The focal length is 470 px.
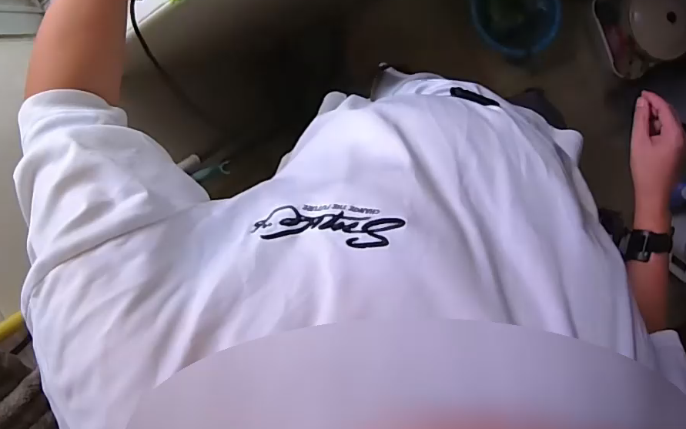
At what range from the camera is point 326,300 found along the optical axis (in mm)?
242

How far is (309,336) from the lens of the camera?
8.88 inches

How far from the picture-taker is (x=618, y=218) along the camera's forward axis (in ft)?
1.675

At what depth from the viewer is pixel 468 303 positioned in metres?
0.247

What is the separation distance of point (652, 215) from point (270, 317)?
1.466ft

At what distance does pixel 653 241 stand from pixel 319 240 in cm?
41.4

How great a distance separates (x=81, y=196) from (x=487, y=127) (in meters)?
0.311

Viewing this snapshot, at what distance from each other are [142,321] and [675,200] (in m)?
1.207

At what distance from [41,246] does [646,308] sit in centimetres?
54.8

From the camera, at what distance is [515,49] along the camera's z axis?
105.0 centimetres

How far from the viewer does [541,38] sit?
1.016m

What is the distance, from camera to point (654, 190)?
0.450 meters

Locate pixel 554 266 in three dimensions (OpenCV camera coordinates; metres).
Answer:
(0.137, 0.038, 0.284)

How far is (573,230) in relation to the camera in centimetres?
30.8

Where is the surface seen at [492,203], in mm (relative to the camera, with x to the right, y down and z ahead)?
(105, -5, 320)

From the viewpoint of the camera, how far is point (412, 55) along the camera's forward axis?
51.50 inches

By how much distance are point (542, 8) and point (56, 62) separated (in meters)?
1.082

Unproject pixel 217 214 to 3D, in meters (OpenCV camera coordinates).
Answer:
(-0.088, 0.001, 0.325)
